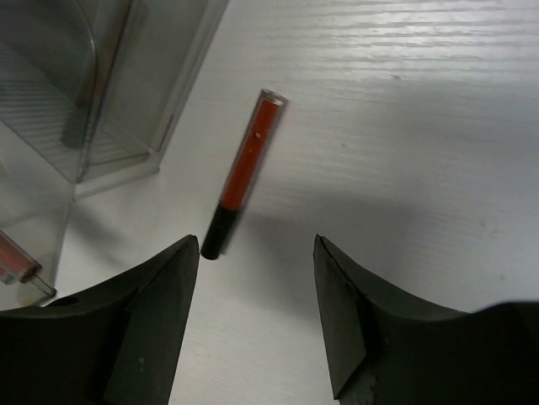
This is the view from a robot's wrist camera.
Input: How far must you still advance to be level with the thin red lip stick located at 270,105?
Output: 58 millimeters
Input: L/R offset to the thin red lip stick located at 270,105 from the tips?
Output: right 6 millimeters
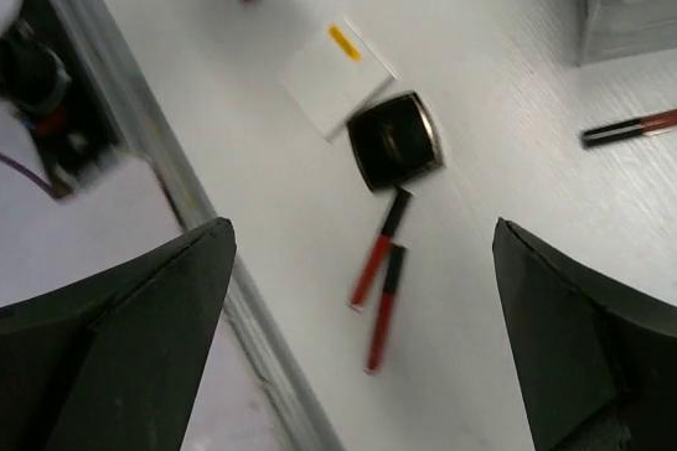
Input: How far must you still advance to be level with the yellow sticker?
Output: 260 millimeters
Input: L/R offset to the yellow sticker from the tips?
Output: left 29 millimeters
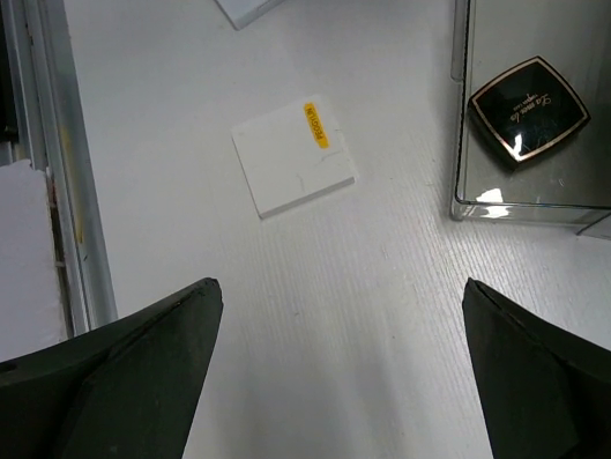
Input: How far must you still advance to be level with the black square compact?
Output: 193 millimeters
Input: L/R offset to the black square compact from the tips?
Output: right 124 millimeters
